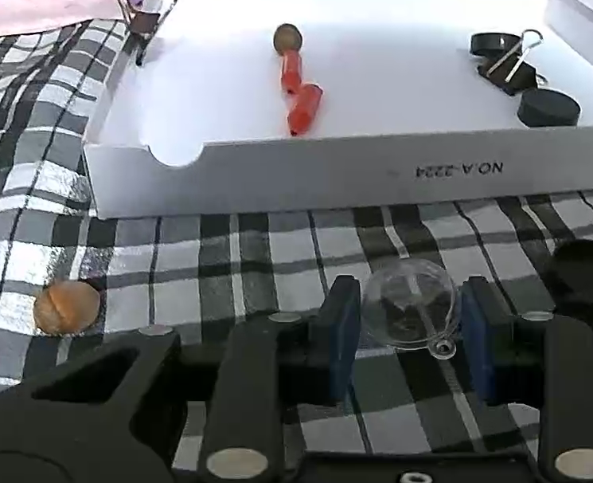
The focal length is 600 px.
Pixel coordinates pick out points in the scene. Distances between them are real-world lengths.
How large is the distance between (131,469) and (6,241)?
18.6 centimetres

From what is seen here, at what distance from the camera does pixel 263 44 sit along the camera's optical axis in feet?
1.173

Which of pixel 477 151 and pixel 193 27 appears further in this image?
pixel 193 27

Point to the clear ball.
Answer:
(411,305)

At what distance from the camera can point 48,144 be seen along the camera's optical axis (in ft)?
0.866

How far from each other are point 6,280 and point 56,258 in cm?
2.2

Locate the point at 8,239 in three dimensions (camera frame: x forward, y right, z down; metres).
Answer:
(0.220, -0.117, 0.003)

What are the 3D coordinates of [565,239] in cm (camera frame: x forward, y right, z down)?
(22.5, 10.8, 0.1)

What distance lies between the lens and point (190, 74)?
32.6 cm

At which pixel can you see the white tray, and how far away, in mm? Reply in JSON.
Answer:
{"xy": [411, 168], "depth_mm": 229}

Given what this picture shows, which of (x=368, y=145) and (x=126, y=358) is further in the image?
(x=368, y=145)

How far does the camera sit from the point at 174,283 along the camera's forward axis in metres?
0.210

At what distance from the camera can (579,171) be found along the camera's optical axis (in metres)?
0.238

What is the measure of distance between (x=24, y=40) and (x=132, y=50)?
0.135m

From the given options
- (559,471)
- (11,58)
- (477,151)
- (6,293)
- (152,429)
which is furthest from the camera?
(11,58)

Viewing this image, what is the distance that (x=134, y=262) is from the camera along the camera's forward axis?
0.218 meters

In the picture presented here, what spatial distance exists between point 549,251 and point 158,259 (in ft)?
0.494

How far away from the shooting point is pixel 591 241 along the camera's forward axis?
0.714 ft

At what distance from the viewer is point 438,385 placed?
0.177m
